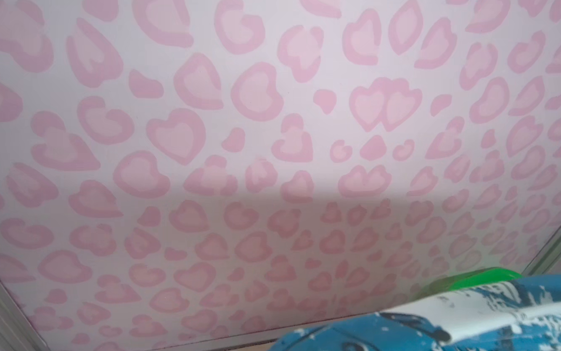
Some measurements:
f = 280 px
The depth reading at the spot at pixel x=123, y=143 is 0.386m.
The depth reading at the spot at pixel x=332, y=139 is 0.444m.
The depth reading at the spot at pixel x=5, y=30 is 0.312m.
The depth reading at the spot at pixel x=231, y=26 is 0.345m.
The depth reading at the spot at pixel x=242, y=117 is 0.399m.
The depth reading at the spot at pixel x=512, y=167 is 0.542m.
